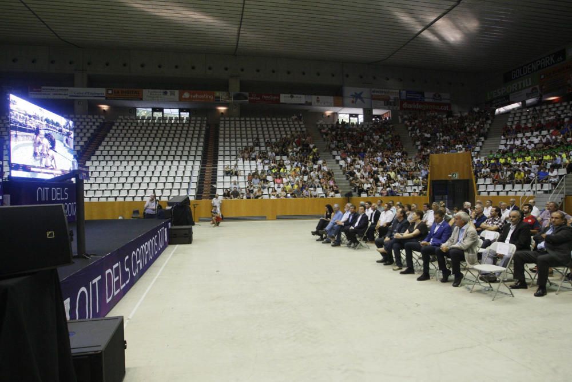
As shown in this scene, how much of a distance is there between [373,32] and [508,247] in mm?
18422

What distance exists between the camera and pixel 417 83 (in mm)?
28734

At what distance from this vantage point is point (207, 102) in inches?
987

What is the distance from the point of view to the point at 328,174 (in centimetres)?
2033

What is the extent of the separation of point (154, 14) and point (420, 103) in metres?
20.3

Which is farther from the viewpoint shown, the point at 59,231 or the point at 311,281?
the point at 311,281

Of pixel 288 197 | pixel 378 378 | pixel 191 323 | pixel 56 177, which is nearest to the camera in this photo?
pixel 378 378

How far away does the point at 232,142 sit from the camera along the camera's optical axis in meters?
23.2

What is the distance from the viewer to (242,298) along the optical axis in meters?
5.38

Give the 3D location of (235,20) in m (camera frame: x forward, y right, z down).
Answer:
(18.84, -2.63, -8.94)

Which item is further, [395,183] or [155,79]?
[155,79]

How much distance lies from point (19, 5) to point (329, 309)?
20548 millimetres

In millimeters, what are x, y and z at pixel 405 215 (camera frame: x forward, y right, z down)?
(8086, 2685, 554)

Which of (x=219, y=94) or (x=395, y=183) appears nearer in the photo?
(x=395, y=183)

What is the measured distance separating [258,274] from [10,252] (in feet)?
18.0

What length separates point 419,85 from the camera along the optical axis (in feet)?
94.5

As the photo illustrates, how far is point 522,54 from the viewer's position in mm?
24766

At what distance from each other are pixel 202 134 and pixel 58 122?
1798 centimetres

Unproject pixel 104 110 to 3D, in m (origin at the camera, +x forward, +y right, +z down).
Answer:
(27.17, -13.70, -6.06)

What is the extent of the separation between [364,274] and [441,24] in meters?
17.9

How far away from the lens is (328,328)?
13.6 feet

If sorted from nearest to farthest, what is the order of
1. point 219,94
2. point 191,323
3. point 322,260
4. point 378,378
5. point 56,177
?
point 378,378, point 191,323, point 56,177, point 322,260, point 219,94

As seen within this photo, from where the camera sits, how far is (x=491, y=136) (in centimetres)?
2536
